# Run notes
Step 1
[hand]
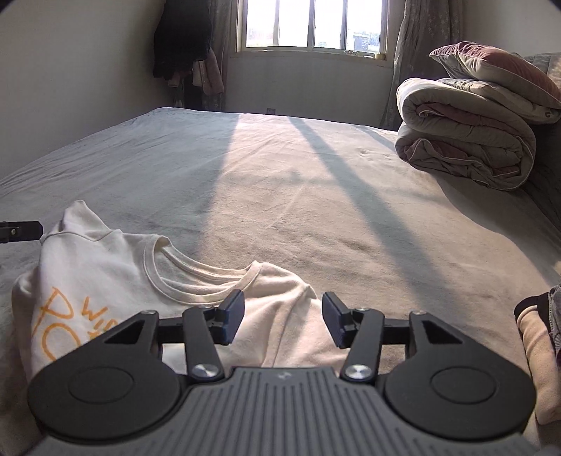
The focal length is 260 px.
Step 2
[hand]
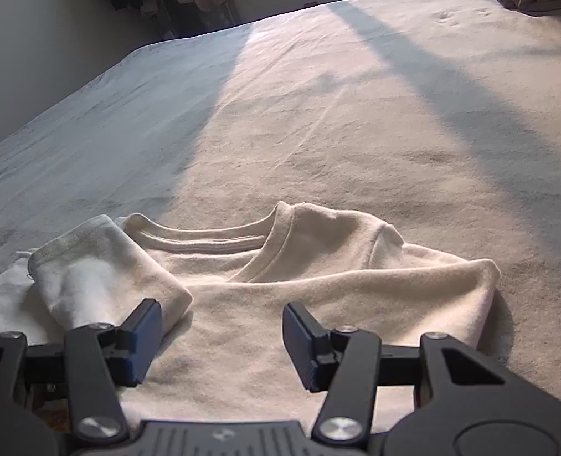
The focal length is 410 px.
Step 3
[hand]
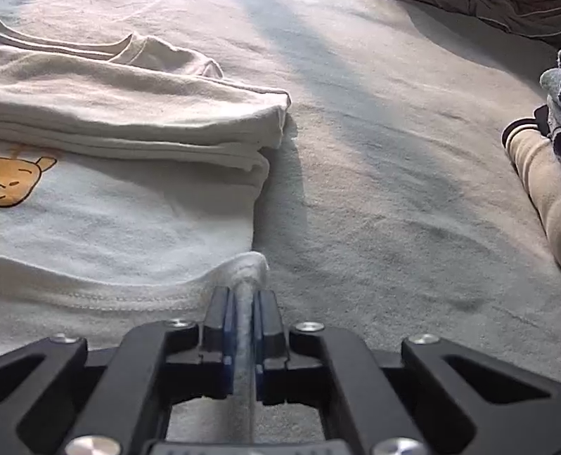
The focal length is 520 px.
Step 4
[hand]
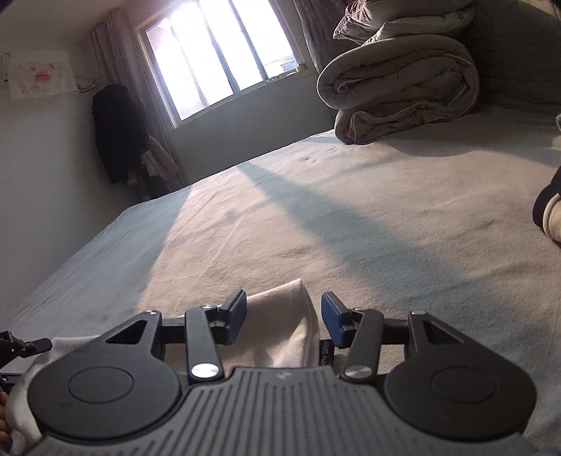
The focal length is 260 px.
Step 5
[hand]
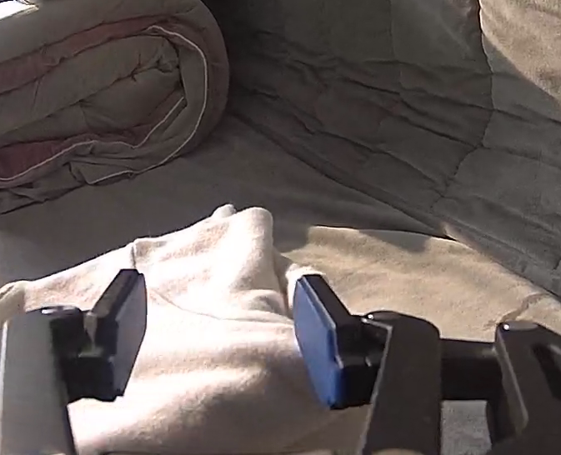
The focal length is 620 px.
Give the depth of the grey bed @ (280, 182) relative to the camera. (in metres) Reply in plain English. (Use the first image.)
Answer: Depth: 0.52 m.
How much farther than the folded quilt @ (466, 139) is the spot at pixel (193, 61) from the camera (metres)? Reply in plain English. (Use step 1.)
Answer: Around 1.20 m deeper.
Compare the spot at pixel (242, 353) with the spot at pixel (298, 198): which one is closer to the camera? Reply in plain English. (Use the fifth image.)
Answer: I'd say the spot at pixel (242, 353).
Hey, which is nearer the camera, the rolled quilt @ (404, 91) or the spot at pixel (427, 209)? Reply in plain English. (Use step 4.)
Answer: The spot at pixel (427, 209) is nearer the lens.
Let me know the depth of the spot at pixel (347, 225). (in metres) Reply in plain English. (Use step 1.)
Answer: I'd estimate 0.39 m.
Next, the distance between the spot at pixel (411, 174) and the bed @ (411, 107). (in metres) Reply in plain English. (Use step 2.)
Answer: Close to 0.12 m.
